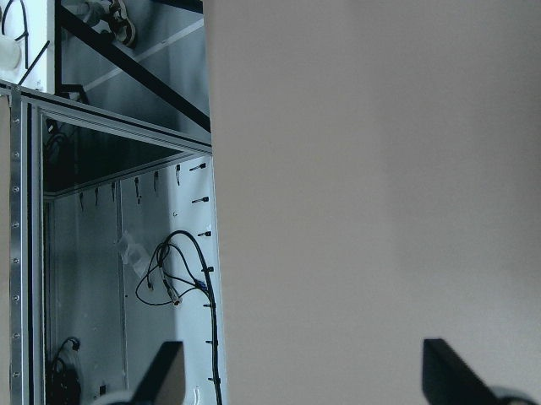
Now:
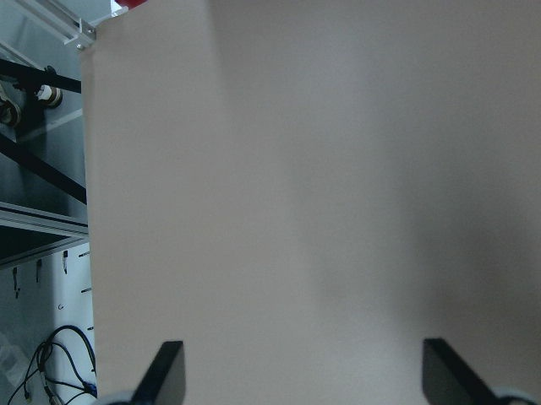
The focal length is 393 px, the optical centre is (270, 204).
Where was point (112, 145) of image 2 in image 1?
[228, 57]
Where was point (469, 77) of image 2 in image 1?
out of view
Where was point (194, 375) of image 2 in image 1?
[304, 277]
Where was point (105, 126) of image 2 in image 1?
[222, 37]
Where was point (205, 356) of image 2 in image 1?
[315, 261]
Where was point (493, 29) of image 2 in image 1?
out of view
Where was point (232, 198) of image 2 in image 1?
[347, 111]
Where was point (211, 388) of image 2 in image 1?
[319, 290]
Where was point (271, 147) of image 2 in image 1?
[394, 55]
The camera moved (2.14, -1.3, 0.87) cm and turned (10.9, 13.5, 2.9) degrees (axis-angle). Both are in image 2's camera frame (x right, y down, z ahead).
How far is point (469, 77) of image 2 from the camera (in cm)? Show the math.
In image 1: out of view, so can't triangulate
Depth by eye ≈ 39.0 cm
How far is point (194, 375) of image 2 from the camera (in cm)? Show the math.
In image 1: (304, 277)
Lens distortion: small
Corrected for the turn = (304, 277) rotated by (-10.9, -13.5, -2.9) degrees = (216, 360)
Shift in x = 216 - 194 = 22 px
Pixels from centre = 216 - 270 = -54 px
Depth = (focal length * move right - pixels from centre * move ahead) / shift = (393 * 2.14 - (-54) * 0.87) / 22 = (841.02 - (-46.98)) / 22 = 888 / 22 = 40.4 cm
